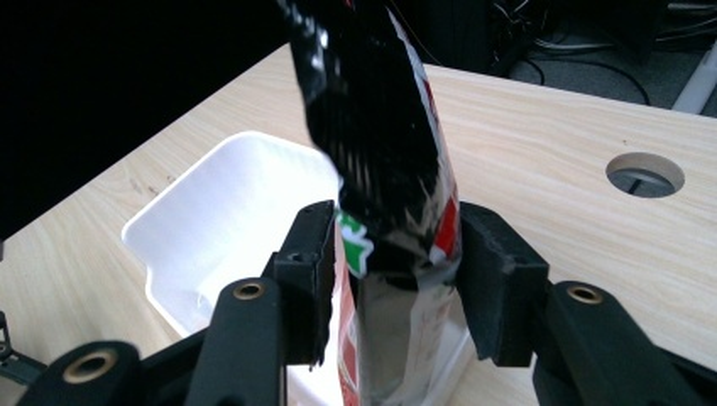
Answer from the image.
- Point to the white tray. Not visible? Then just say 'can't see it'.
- [220, 195]
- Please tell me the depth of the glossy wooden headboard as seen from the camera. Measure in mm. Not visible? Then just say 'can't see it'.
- can't see it
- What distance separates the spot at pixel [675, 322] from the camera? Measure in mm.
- Around 215mm.
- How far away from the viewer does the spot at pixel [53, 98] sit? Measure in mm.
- Around 550mm.
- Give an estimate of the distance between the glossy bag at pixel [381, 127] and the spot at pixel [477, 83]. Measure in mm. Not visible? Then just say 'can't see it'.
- Around 395mm.
